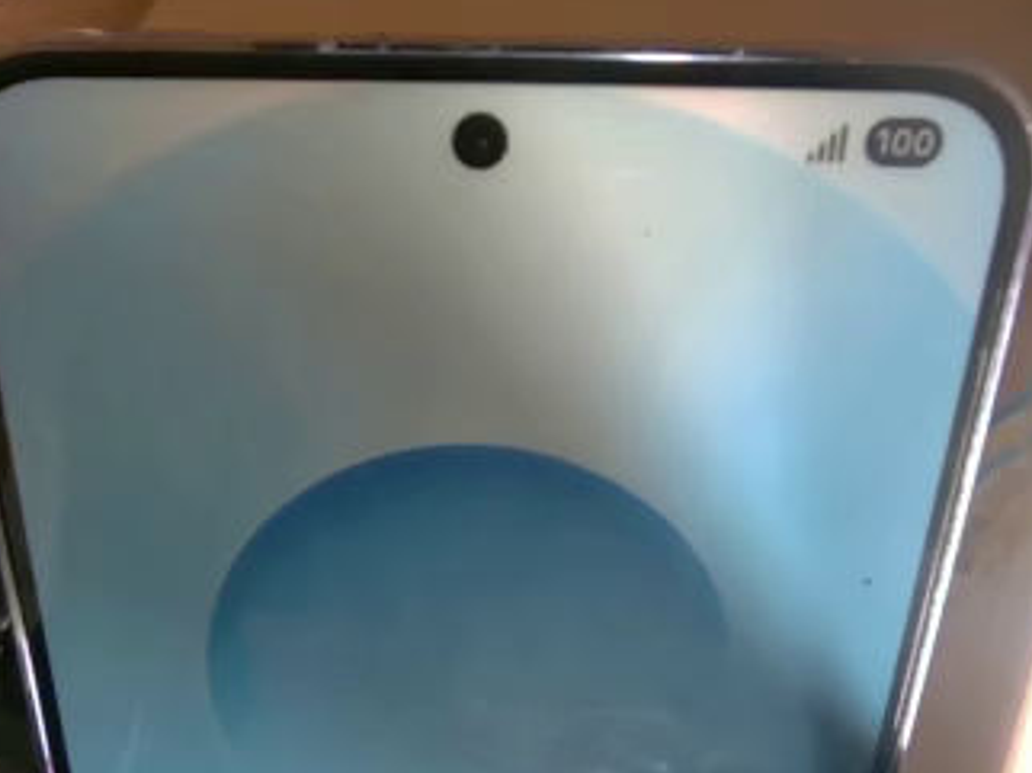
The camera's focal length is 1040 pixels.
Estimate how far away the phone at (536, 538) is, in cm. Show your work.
Actual size ≈ 7.3 cm
Opposite edges: (1, 538), (953, 538)
Size in pixels = 953 − 1 = 952 px
Distance = focal length × actual size / size in pixels = 1040 × 7.3 / 952 = 8.0 cm
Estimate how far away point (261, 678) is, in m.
0.085
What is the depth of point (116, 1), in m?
0.766
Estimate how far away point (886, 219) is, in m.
0.070
